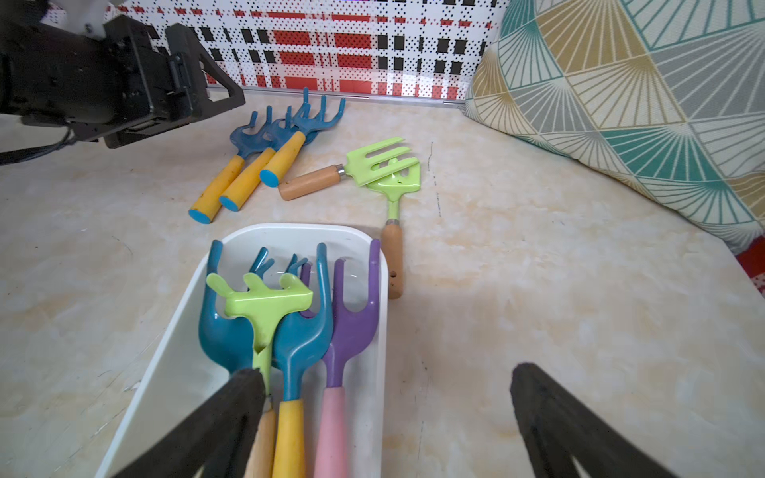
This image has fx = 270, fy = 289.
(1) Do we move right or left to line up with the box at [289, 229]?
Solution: Left
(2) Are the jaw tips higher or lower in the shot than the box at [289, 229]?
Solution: Lower
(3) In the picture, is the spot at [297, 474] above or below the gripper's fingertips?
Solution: Below
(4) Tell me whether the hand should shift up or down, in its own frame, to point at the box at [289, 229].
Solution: Down
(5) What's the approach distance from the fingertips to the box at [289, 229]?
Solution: 169 mm
